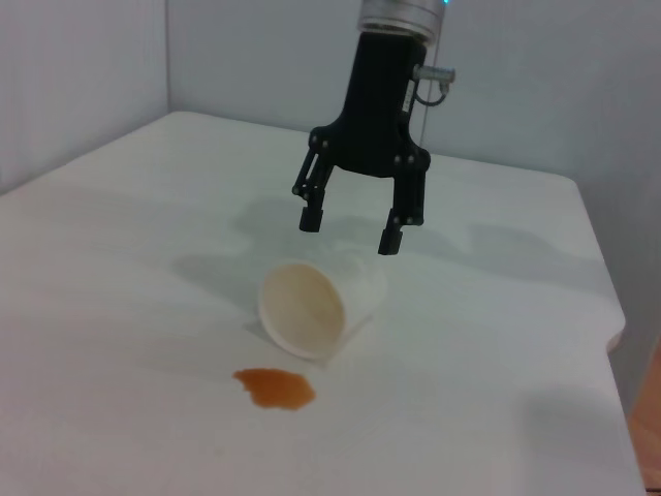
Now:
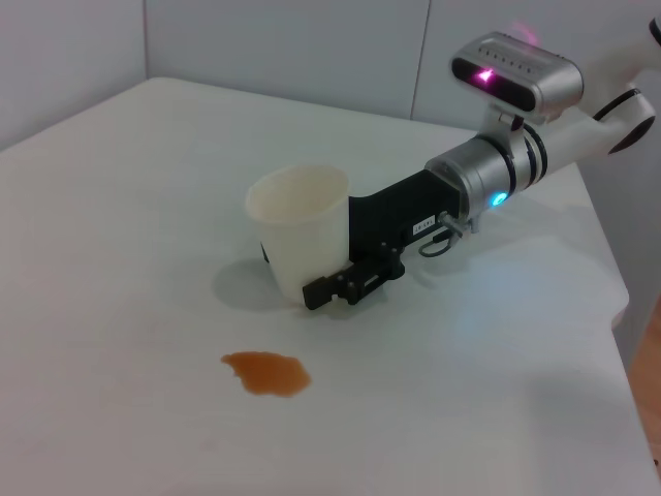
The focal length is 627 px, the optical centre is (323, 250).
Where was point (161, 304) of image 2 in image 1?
[178, 323]
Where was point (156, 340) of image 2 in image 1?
[172, 357]
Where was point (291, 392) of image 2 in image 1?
[297, 405]
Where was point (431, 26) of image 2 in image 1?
[438, 62]
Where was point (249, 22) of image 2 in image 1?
[265, 59]
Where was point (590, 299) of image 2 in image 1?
[586, 323]
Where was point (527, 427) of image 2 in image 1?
[519, 442]
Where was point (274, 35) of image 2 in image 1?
[289, 71]
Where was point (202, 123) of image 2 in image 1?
[220, 154]
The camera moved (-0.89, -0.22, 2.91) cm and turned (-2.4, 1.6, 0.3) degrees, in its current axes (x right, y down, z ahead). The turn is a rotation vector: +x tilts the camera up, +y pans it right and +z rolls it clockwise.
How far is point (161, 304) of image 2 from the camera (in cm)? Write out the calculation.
Match in image 1: (178, 323)
Lens distortion: small
Without the rotation = (178, 323) rotated by (2.4, -1.6, -0.3) degrees = (160, 298)
Shift in y = 298 − 304 = -6 px, too small to triangulate
Depth ≈ 42.8 cm
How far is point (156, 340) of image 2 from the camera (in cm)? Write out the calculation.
Match in image 1: (172, 357)
Lens distortion: small
Without the rotation = (172, 357) rotated by (2.4, -1.6, -0.3) degrees = (155, 332)
Shift in y = 332 − 340 = -8 px, too small to triangulate
Depth ≈ 39.4 cm
